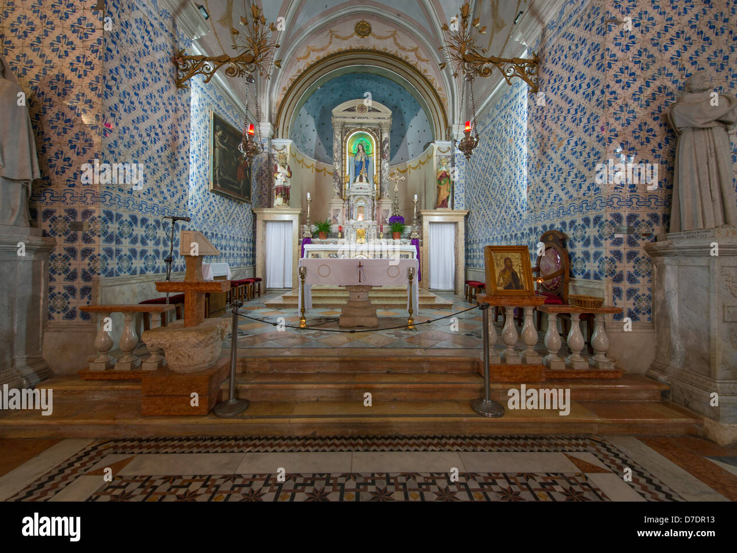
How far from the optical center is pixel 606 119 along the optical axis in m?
3.87

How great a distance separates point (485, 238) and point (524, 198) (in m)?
2.33

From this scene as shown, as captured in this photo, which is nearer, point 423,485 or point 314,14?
point 423,485

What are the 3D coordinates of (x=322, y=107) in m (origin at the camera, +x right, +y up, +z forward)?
(-1.85, 6.68, 12.67)

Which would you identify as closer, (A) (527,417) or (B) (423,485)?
(B) (423,485)

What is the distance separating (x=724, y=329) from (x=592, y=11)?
13.2 feet

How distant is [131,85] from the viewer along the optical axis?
166 inches

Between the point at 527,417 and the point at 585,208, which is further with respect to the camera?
the point at 585,208

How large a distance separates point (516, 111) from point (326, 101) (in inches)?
327

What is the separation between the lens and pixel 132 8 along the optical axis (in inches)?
168

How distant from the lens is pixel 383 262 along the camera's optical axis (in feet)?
17.1

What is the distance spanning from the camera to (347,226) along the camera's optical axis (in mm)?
10748

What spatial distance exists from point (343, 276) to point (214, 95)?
5.44 metres

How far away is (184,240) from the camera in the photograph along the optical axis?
9.55 feet

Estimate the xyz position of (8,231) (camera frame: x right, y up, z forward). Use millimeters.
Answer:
(-3716, 467, 3304)

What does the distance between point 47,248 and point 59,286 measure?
446 millimetres

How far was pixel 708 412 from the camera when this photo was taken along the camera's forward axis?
2972mm

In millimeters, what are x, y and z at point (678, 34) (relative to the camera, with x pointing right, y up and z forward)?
(3720, 2904, 3844)

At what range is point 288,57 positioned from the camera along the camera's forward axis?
395 inches

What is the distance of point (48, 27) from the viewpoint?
147 inches

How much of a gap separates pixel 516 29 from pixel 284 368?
6.73 meters
